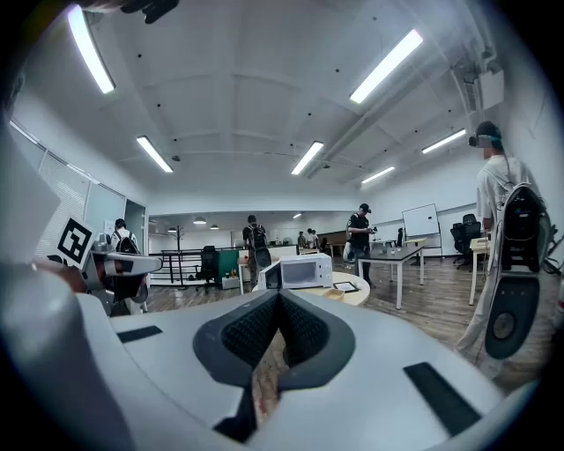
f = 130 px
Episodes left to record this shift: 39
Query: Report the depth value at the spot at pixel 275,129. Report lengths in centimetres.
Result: 280
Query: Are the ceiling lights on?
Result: Yes, the ceiling lights are on.
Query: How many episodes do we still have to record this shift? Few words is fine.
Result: 39 episodes left
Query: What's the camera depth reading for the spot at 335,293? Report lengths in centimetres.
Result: 83
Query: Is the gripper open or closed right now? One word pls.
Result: Open
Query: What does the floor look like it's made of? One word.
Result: Wood
